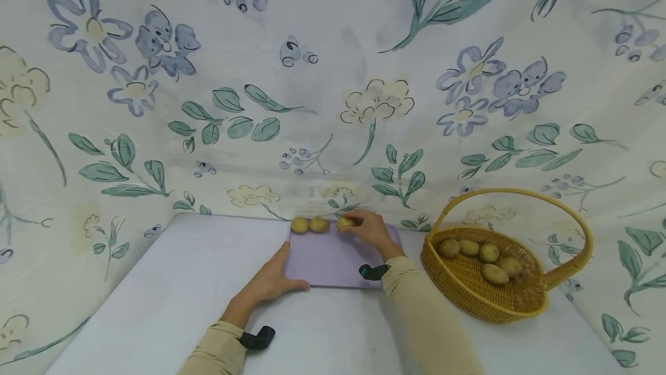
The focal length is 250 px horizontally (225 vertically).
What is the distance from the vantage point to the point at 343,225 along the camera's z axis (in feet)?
2.064

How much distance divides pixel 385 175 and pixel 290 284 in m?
0.329

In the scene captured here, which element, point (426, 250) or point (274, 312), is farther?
point (426, 250)

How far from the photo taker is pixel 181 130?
1.664 feet

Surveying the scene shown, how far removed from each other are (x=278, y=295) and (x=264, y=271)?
0.191 ft

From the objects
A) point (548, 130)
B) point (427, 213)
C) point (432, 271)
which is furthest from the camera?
point (427, 213)

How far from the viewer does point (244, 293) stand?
44.7cm

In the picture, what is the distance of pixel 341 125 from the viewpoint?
0.488m

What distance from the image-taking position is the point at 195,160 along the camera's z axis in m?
0.556

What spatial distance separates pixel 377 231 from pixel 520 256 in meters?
0.359

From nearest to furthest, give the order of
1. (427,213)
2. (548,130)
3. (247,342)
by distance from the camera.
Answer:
1. (247,342)
2. (548,130)
3. (427,213)

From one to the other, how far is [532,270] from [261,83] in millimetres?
719

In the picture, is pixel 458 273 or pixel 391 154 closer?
pixel 391 154

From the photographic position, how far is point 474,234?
2.128ft

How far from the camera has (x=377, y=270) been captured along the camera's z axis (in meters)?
0.495

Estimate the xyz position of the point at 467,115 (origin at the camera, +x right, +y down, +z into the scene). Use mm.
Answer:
(242, -152, 470)

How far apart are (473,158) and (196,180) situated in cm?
64.0

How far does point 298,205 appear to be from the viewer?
0.656 metres

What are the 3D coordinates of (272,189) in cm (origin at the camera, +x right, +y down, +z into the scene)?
(-16.5, 0.4, 60.9)

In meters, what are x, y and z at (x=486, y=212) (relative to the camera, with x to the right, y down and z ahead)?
(0.375, 0.070, 0.634)

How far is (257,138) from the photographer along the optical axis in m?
0.498

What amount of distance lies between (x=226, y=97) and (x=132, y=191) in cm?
30.5
